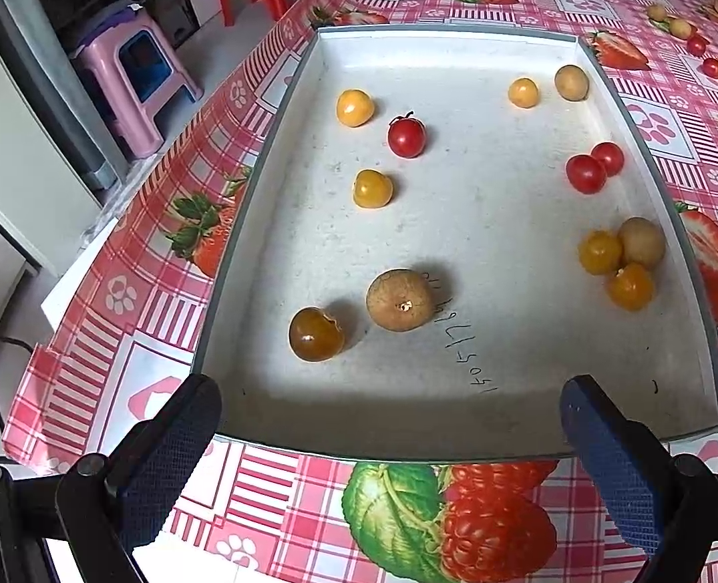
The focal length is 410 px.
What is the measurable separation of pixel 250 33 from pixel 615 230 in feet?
6.396

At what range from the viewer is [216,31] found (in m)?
1.688

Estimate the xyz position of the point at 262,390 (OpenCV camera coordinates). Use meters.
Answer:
(-0.043, 0.043, 0.174)

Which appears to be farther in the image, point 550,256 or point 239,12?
point 239,12

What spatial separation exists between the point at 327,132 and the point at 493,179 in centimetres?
11.2

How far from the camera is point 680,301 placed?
0.147m

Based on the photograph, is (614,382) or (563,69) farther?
(563,69)

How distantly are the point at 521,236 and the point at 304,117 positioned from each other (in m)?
0.165

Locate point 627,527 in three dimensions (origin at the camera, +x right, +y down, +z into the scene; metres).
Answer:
(0.056, 0.053, 0.064)

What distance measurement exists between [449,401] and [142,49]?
155.6 cm

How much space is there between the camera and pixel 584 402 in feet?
0.307

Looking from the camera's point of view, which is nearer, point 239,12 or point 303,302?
point 303,302

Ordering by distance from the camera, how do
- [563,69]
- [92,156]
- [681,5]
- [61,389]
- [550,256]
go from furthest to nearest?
[92,156]
[681,5]
[563,69]
[550,256]
[61,389]

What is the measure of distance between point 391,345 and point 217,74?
1.648 meters

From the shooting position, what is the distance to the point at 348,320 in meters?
0.184

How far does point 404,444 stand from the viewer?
154mm

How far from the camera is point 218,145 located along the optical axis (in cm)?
23.2

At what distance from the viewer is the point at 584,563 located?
0.383ft

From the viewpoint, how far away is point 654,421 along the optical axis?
0.139 m

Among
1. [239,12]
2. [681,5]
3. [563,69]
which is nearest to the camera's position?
[563,69]

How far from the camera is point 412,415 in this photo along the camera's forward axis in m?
0.160

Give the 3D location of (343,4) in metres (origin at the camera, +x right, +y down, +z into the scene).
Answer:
(-0.022, -0.297, 0.354)

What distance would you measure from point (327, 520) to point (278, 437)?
0.040 m
